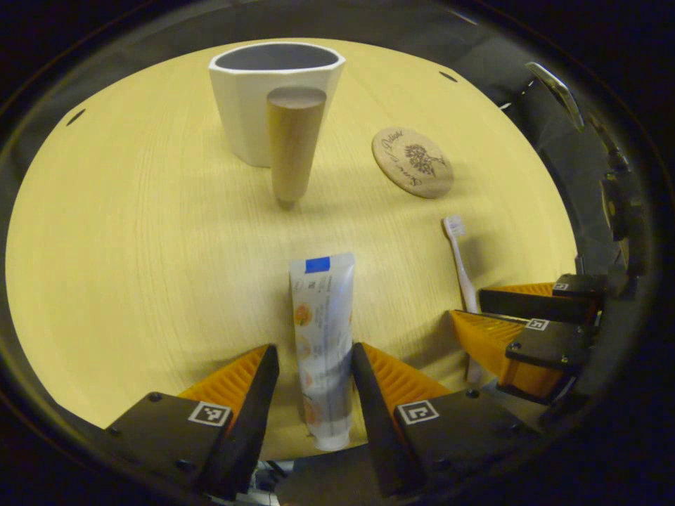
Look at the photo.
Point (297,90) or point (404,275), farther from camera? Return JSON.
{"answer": "point (404,275)"}

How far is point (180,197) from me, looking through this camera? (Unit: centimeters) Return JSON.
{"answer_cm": 14.3}

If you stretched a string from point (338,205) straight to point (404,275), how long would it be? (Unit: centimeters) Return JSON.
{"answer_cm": 8.1}

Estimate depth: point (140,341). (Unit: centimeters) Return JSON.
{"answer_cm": 11.0}

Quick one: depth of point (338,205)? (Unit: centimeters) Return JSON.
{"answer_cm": 17.1}

